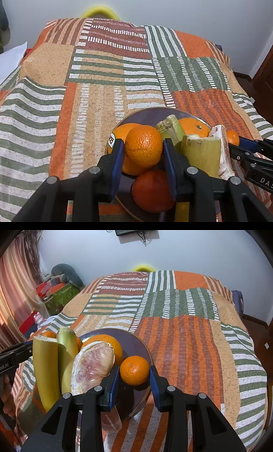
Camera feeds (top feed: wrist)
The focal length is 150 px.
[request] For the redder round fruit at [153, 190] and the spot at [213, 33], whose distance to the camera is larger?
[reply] the spot at [213, 33]
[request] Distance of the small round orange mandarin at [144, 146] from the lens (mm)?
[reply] 110 mm
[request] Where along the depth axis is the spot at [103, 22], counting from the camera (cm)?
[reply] 39.1 cm
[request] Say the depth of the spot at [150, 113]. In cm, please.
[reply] 23.3 cm
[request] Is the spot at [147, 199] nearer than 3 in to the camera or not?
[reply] no
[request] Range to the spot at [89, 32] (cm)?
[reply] 33.8 cm
